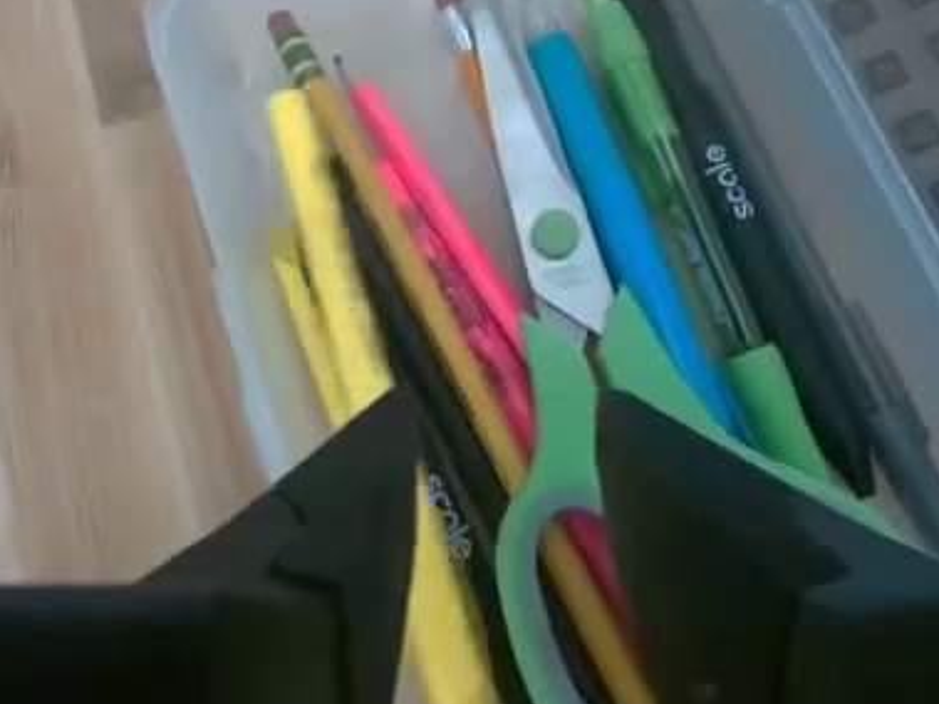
jaw tip to the yellow Bic Brite Liner highlighter at pixel <442, 616> distance - 75 mm.
the black pen at pixel <833, 390> lateral offset from jaws - Right by 75 mm.
the blue pen at pixel <613, 199> alignment move from the gripper axis - Right by 30 mm and up by 9 mm.
